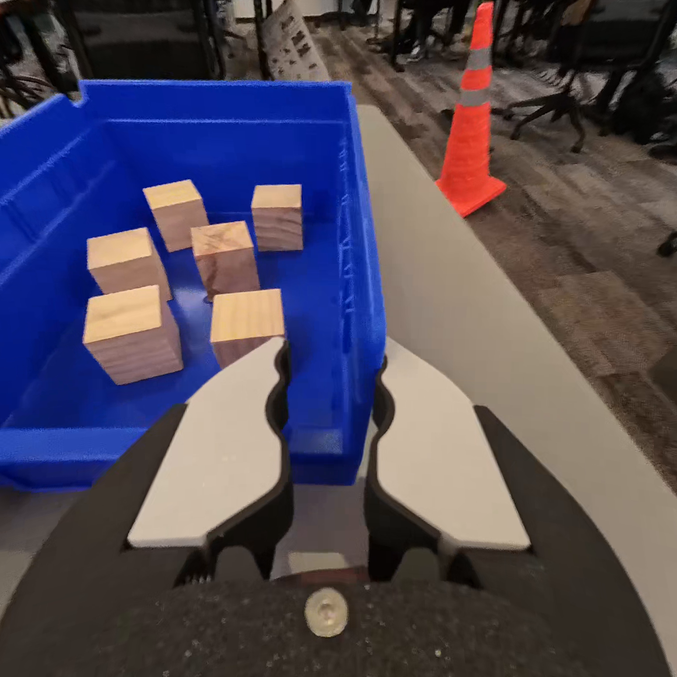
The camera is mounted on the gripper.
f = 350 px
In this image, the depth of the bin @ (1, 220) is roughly 0.204 meters.
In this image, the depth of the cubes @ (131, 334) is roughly 0.188 meters.
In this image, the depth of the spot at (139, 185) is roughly 0.332 meters.
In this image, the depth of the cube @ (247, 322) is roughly 0.194 meters.
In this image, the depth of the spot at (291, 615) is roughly 0.045 meters.
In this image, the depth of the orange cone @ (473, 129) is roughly 1.591 meters.
